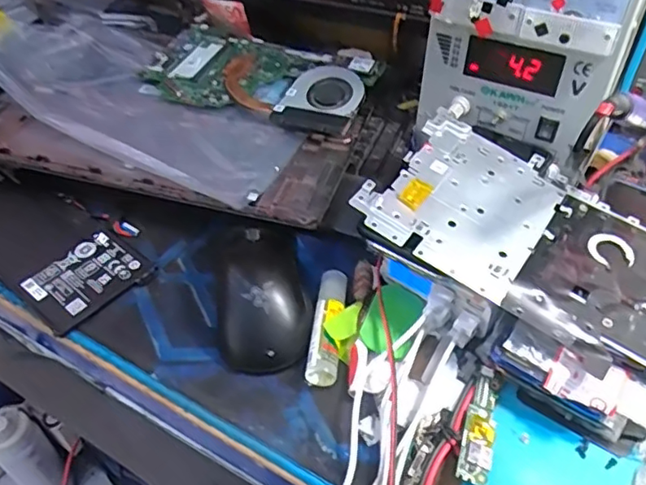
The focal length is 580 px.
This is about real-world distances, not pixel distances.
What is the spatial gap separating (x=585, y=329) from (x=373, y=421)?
0.140 meters

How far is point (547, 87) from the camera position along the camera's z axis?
0.440 meters

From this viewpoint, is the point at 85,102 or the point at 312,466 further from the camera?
the point at 85,102

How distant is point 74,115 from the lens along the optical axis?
1.784 feet

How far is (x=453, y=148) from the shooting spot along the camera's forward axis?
435 millimetres

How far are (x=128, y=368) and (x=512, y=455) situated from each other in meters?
0.251

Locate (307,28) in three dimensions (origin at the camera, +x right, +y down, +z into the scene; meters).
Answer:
(-0.018, -0.249, 0.673)

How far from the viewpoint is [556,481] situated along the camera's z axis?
0.326 m

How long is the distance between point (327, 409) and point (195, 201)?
199 millimetres

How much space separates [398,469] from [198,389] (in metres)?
0.143

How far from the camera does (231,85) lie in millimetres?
559

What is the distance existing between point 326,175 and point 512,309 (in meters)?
0.196

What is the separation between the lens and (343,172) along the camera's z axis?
483 millimetres

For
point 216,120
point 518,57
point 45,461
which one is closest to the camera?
point 518,57

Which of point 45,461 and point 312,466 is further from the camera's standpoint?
point 45,461

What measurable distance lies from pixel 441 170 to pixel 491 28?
11.1 centimetres

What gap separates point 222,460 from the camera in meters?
0.387

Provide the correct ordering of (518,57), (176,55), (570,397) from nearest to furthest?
(570,397), (518,57), (176,55)

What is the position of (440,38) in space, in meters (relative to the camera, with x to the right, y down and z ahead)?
(0.094, -0.163, 0.462)

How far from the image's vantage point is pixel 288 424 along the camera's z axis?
0.361 metres

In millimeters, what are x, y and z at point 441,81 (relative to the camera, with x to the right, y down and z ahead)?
(99, -134, 482)

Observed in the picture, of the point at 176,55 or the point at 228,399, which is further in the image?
the point at 176,55

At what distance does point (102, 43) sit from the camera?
658 mm
